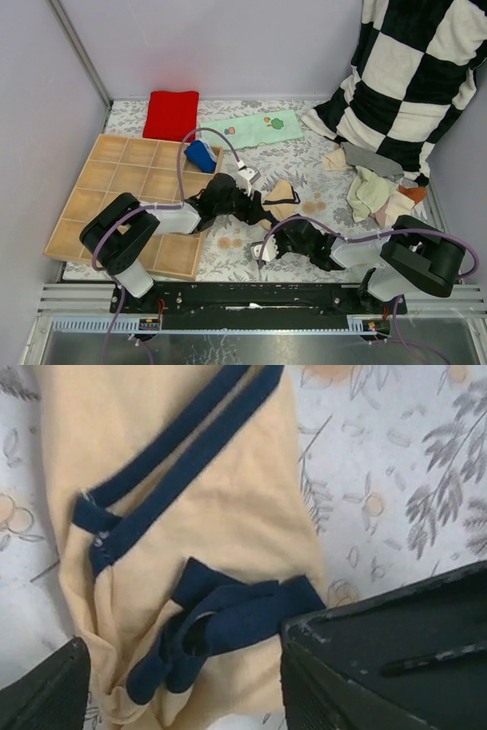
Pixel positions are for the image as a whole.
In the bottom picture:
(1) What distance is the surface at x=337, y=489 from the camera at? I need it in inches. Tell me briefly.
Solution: The camera is separated from the surface at x=337, y=489 by 8.9 inches.
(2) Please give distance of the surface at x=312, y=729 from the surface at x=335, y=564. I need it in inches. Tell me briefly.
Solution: The straight-line distance between the surface at x=312, y=729 and the surface at x=335, y=564 is 4.6 inches.
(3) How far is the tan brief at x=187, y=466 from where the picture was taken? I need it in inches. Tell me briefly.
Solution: Relative to the camera, the tan brief at x=187, y=466 sits at a depth of 6.4 inches.
